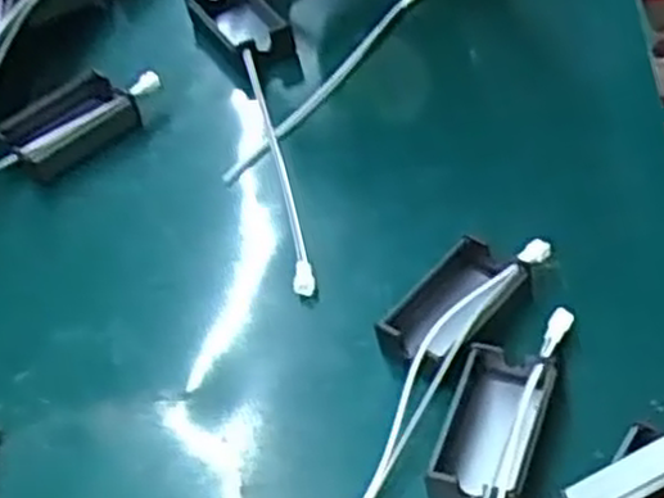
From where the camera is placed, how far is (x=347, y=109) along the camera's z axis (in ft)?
1.412

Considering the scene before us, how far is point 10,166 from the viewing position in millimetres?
413

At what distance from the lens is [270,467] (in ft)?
1.017

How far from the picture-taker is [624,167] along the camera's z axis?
37.1 cm

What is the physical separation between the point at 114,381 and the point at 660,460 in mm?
191

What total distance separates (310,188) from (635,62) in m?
0.159

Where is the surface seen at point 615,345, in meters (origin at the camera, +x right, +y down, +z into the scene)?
(0.096, 0.033, 0.316)

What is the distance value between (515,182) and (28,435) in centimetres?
20.2

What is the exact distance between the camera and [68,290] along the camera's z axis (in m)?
0.377

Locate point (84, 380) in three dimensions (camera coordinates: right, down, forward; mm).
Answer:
(-84, 46, 346)

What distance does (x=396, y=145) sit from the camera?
0.411m

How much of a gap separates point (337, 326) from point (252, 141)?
10.7cm

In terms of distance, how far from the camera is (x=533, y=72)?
437mm

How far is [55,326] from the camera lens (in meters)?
0.365

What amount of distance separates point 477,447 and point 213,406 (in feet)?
0.294

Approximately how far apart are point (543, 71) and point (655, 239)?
0.423 ft

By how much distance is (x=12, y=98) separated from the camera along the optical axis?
43.0 cm

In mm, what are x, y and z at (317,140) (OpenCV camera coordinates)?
(-5, -46, 419)
